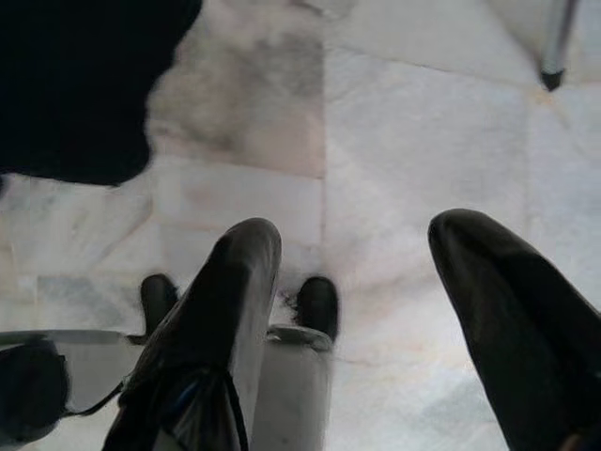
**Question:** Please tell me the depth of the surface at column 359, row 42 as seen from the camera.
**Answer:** 628 millimeters

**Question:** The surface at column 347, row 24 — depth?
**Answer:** 630 millimeters

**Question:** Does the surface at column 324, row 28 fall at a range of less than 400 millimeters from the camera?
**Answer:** no

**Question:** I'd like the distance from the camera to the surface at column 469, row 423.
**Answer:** 602 millimeters

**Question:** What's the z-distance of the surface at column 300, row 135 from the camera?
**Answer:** 636 millimeters

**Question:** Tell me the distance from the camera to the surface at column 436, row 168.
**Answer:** 613 millimeters

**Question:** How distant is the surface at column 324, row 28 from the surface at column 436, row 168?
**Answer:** 298 millimeters

